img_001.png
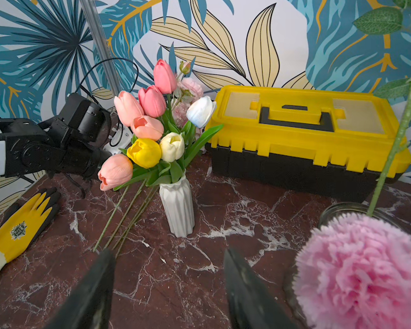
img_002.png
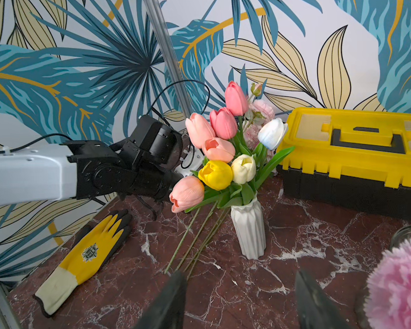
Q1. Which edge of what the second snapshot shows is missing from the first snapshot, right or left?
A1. Left

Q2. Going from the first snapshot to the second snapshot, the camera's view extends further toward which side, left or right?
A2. Left

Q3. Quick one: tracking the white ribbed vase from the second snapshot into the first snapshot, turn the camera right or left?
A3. Left

